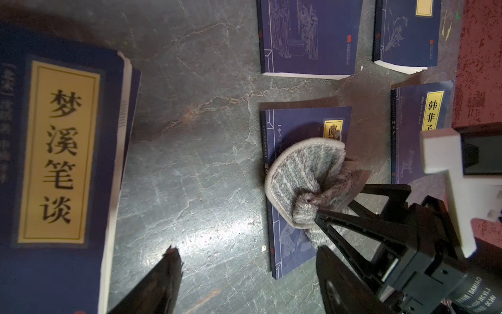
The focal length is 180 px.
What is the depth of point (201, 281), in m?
0.176
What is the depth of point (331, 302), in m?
0.081
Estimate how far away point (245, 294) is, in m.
0.203
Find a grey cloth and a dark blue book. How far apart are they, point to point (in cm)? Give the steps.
Grey cloth: pixel (314, 179), depth ≈ 21.7 cm
Dark blue book: pixel (421, 104), depth ≈ 34.0 cm
Difference in the image plane ≈ 27.9 cm
Depth difference = 34.0 - 21.7 = 12.3 cm
Distance = √(difference in the image plane² + depth difference²) = √(27.9² + 12.3²) = 30.5 cm
